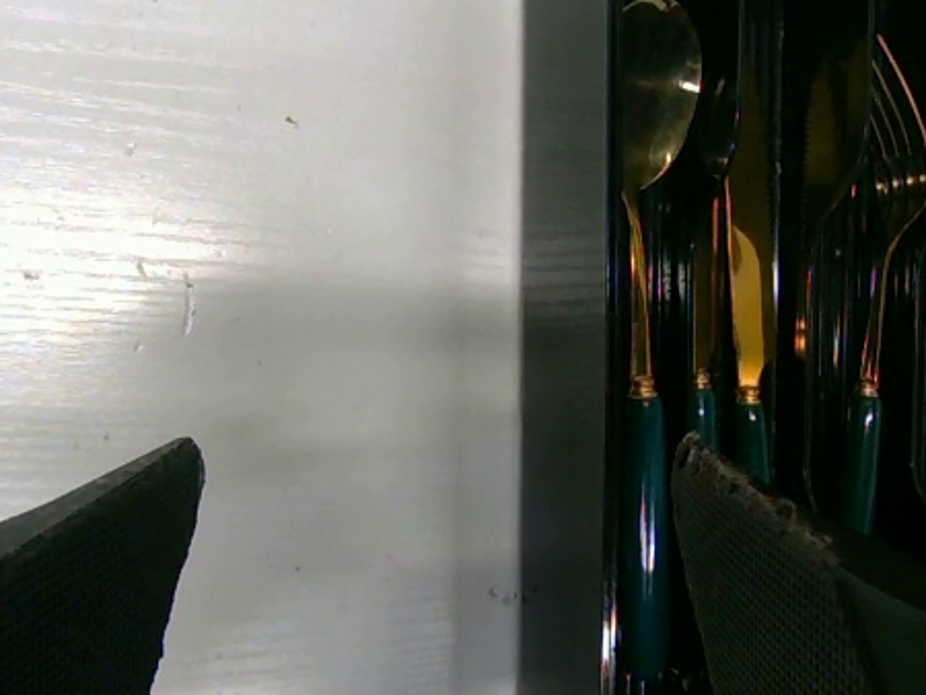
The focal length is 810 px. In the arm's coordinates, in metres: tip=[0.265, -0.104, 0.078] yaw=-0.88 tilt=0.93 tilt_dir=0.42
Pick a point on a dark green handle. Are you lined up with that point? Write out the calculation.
Dark green handle: pixel (865, 408)
Going straight down, the gripper lands at: (354, 424)
Gap right in the image ≈ 0.155 m
Gap up in the image ≈ 0.003 m
Image right, in the arm's axes = (cos(yaw), sin(yaw)) = (cos(-0.88), sin(-0.88)) = (0.637, -0.771)
Image up, in the arm's axes = (-sin(yaw), cos(yaw)) = (0.771, 0.637)
Move = gap right × image right + gap up × image up = 0.155 × (0.637, -0.771) + 0.003 × (0.771, 0.637) = (0.101, -0.118) m
Goal = tip + move = (0.265, -0.104) + (0.101, -0.118) = (0.366, -0.222) m
Length of the move = √(0.101² + (-0.118)²) = 0.155 m
Lined up (within 0.02 m)? 0.155 ≥ 0.02, so no
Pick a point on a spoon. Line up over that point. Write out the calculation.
Spoon: pixel (659, 38)
Going straight down, the gripper lands at: (354, 424)
Gap right in the image ≈ 0.067 m
Gap up in the image ≈ 0.097 m
Image right, in the arm's axes = (cos(yaw), sin(yaw)) = (cos(-0.88), sin(-0.88)) = (0.637, -0.771)
Image up, in the arm's axes = (-sin(yaw), cos(yaw)) = (0.771, 0.637)
Move = gap right × image right + gap up × image up = 0.067 × (0.637, -0.771) + 0.097 × (0.771, 0.637) = (0.117, 0.010) m
Goal = tip + move = (0.265, -0.104) + (0.117, 0.010) = (0.382, -0.094) m
Length of the move = √(0.117² + 0.010²) = 0.117 m
Lined up before the move (within 0.02 m)? 0.117 ≥ 0.02, so no
